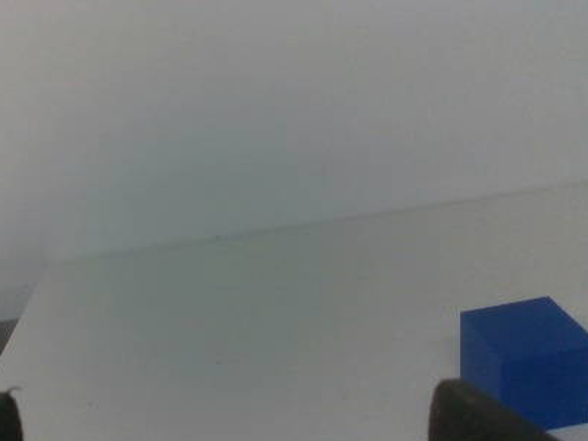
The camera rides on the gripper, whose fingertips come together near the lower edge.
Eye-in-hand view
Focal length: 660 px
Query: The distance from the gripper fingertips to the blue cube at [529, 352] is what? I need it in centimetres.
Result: 26.7 cm
